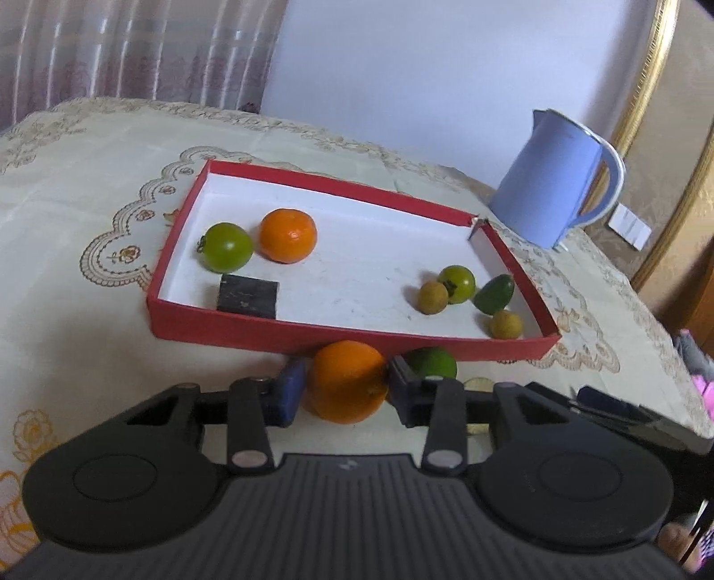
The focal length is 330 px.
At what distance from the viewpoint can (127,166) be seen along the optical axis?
294mm

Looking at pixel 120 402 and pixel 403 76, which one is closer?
pixel 120 402

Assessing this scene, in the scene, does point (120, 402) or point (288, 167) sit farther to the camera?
point (288, 167)

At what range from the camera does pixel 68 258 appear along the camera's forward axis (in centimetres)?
18.0

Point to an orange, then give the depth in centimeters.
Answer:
[343, 379], 14.2 centimeters

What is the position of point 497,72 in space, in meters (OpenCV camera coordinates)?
(0.483, -0.678, 0.836)

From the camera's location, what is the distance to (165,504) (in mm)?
42

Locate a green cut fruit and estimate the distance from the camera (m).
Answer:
(435, 360), 0.185 m

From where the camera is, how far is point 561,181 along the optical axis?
447 millimetres

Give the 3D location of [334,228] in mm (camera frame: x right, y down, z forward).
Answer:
(-13, -51, 311)

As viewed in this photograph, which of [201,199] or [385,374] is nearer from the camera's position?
[385,374]

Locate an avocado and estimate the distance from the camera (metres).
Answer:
(493, 294), 0.280 metres

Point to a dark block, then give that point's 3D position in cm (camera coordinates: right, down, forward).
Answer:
(248, 295), at (-5.3, 0.7, 17.1)

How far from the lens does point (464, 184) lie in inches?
24.25

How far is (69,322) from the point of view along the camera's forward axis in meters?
0.147

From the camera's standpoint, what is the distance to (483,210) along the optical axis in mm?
532

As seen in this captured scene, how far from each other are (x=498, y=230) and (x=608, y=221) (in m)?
0.692

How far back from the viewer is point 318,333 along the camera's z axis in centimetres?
17.3

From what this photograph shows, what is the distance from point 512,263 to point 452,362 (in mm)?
188

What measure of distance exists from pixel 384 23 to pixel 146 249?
1104 millimetres

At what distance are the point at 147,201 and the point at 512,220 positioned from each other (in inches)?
20.80

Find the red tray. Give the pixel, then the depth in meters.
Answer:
(312, 335), 0.175 meters
